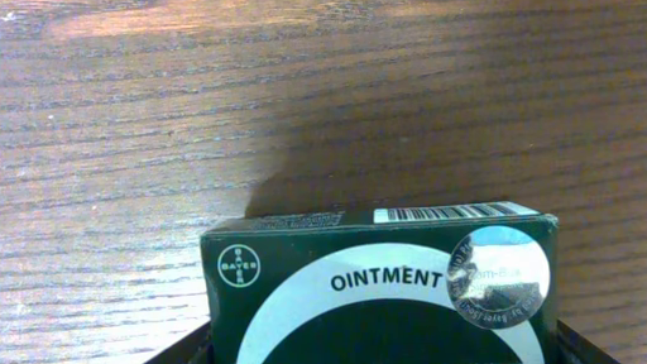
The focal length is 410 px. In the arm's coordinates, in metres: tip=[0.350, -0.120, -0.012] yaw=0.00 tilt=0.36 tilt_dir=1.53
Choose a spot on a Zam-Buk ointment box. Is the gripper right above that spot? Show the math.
Zam-Buk ointment box: pixel (375, 283)
Spot straight below the gripper: (383, 344)
Error right in the image ≈ -0.002 m
Error up in the image ≈ 0.021 m
Image right, in the arm's axes = (cos(yaw), sin(yaw)) = (cos(0.00), sin(0.00)) = (1.000, 0.000)
Image up, in the arm's axes = (-sin(yaw), cos(yaw)) = (0.000, 1.000)
Move = error right × image right + error up × image up = -0.002 × (1.000, 0.000) + 0.021 × (0.000, 1.000) = (-0.002, 0.021) m
New position = tip + move = (0.350, -0.120) + (-0.002, 0.021) = (0.348, -0.099) m
Distance to move = √((-0.002)² + 0.021²) = 0.021 m
Lined up (within 0.02 m)? 0.021 ≥ 0.02, so no
